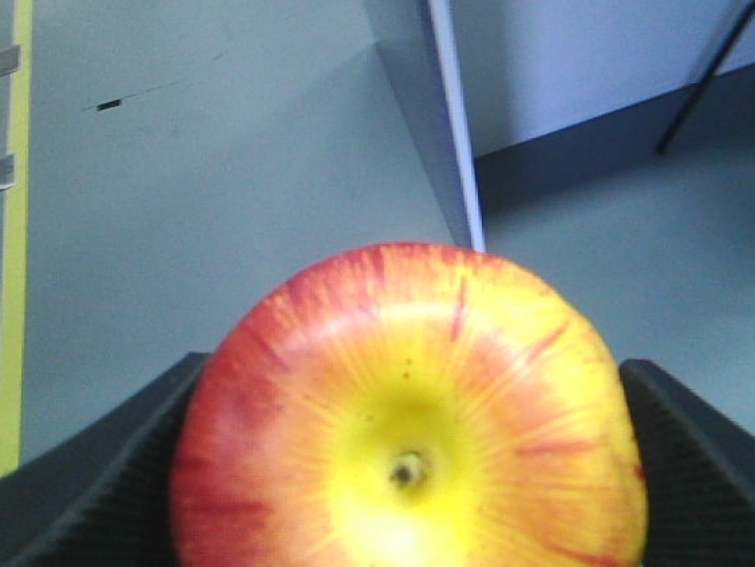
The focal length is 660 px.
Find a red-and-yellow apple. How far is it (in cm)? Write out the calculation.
Location: (412, 434)
Opposite edges: (188, 412), (628, 412)
Apparent size = 628 − 188 = 440 px
True size ≈ 6.9 cm
Distance = focal length × true size ÷ apparent size = 660 × 6.9 ÷ 440 = 10.3 cm
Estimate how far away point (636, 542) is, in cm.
9.8
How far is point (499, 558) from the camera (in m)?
0.093
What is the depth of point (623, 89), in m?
1.491
